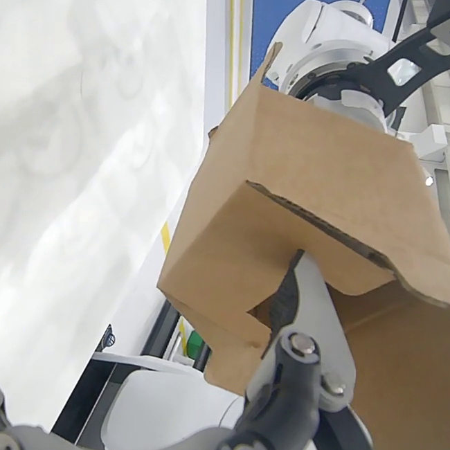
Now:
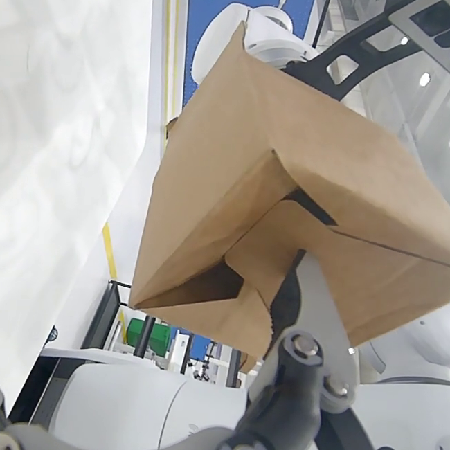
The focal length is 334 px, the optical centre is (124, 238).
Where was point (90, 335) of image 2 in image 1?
[149, 343]
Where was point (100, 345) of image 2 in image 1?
[160, 354]
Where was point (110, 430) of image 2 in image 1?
[159, 438]
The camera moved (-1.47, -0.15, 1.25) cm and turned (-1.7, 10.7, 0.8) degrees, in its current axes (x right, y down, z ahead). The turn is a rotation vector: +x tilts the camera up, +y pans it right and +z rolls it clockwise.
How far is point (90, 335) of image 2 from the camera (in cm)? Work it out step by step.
Same point in image 1: (149, 343)
Lens distortion: small
With the camera's turn undone = (149, 343) rotated by (1.7, -10.7, -0.8) degrees = (88, 333)
Shift in x = 88 - 90 = -2 px, too small to triangulate
Depth by eye ~ 246.3 cm
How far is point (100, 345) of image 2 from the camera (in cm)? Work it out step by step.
Same point in image 1: (160, 354)
Lens distortion: small
With the camera's turn undone = (160, 354) rotated by (1.7, -10.7, -0.8) degrees = (99, 343)
Shift in y = 343 - 345 = -2 px, too small to triangulate
Depth by eye ~ 260.1 cm
